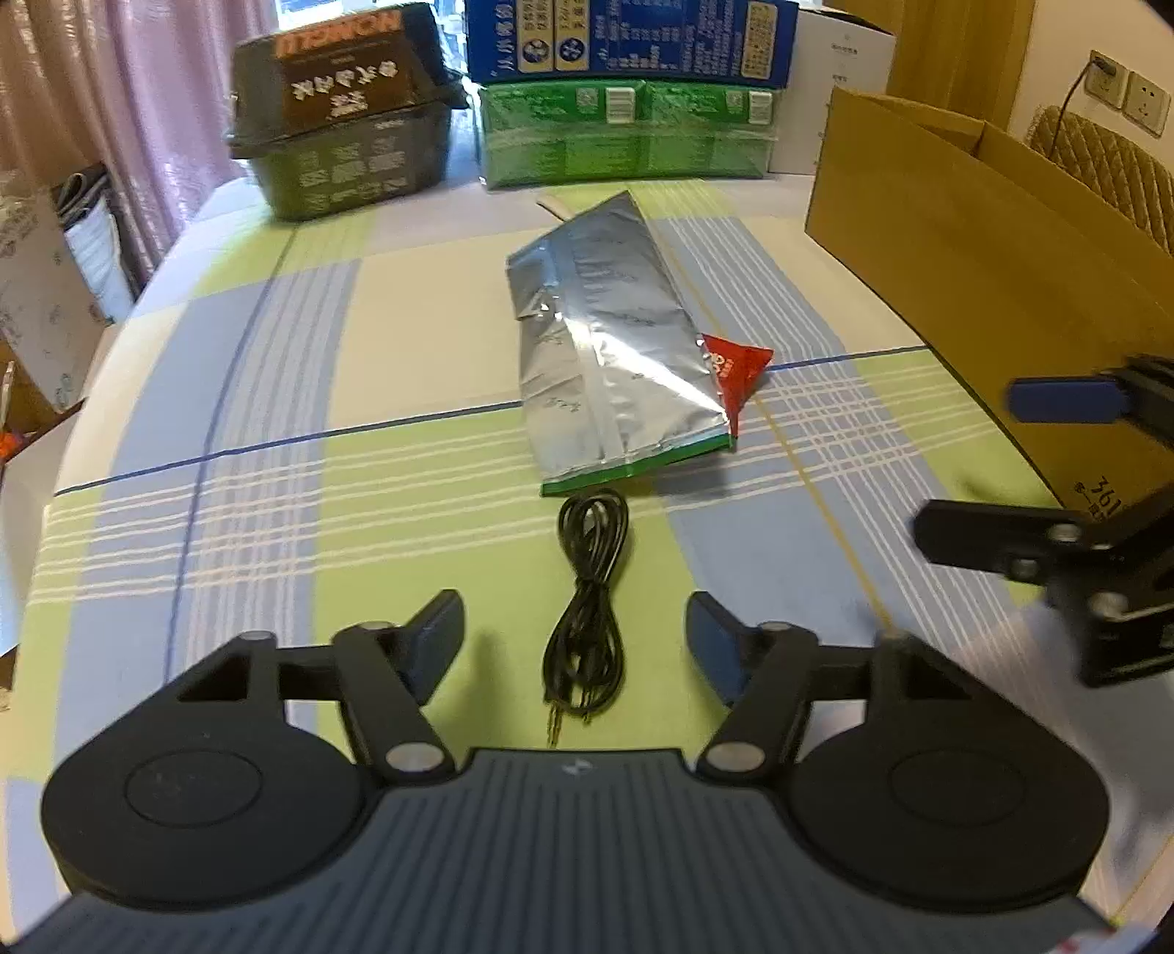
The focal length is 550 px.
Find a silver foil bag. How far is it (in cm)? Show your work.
Pixel: (608, 344)
Endpoints: (519, 364), (689, 316)
Size in pixels = √((689 − 519)² + (364 − 316)²) = 177 px
Real size ≈ 7.8 cm
Distance = focal length × real size / size in pixels = 550 × 7.8 / 177 = 24.2 cm
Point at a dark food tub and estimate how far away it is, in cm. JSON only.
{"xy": [344, 110], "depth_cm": 32.0}
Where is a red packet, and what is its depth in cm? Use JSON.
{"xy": [737, 370], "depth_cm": 25.4}
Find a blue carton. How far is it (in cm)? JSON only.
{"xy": [630, 37], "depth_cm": 33.0}
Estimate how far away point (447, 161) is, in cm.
42.5
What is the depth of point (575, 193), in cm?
41.1
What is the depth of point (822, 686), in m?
0.087
